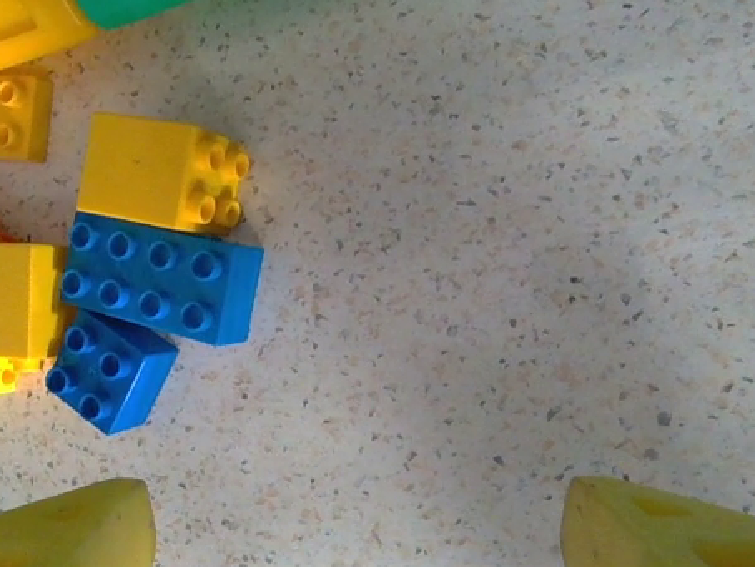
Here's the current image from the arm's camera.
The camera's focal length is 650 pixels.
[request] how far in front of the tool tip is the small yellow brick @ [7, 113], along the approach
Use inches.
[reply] 6.9 in
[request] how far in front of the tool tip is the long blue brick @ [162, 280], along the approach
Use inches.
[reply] 4.5 in
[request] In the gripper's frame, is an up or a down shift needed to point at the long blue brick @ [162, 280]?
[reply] down
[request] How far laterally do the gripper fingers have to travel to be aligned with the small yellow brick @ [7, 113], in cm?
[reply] left 13.0 cm
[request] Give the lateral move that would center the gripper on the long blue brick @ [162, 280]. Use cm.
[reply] left 6.0 cm
